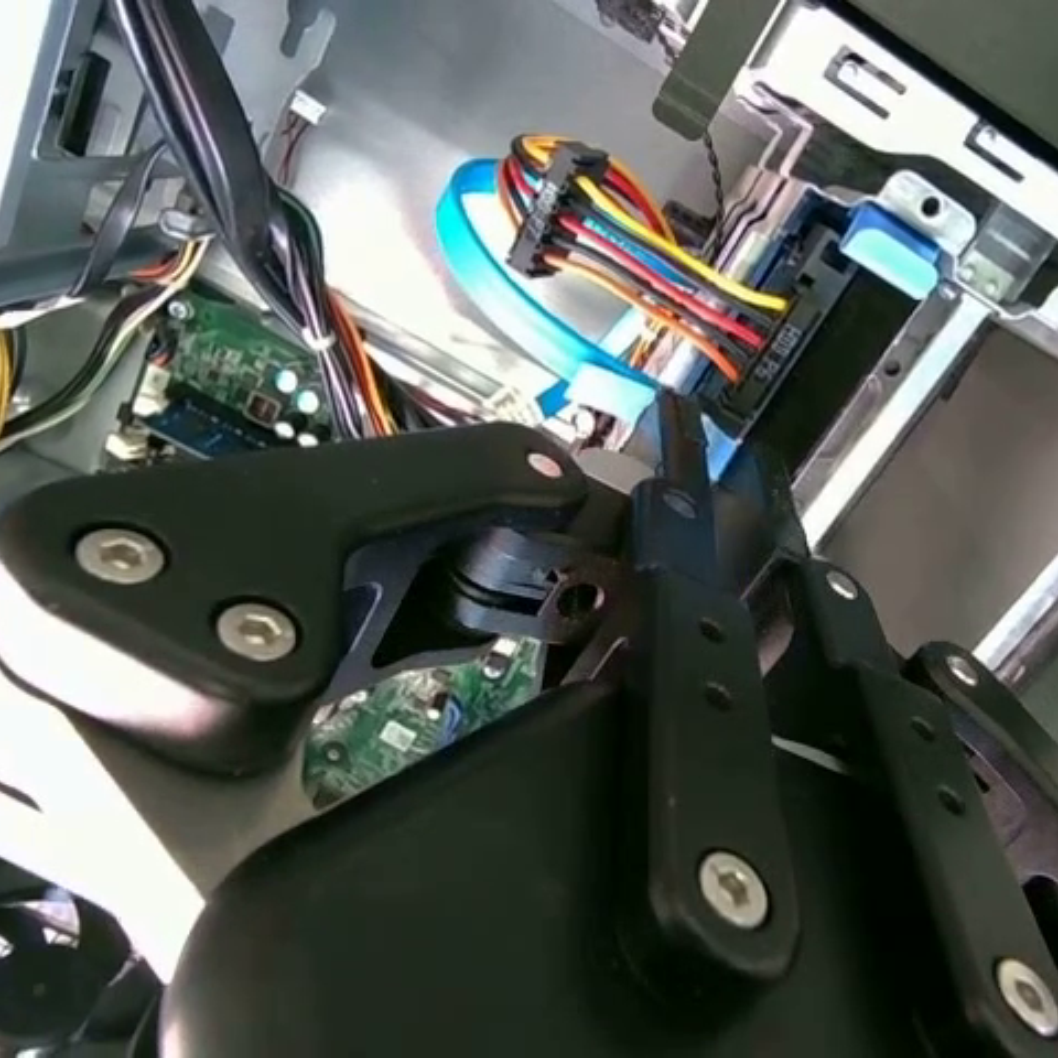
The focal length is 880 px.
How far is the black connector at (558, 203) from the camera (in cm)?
15.6
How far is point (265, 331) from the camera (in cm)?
30.3
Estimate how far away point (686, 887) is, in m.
0.063
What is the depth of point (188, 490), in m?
0.079
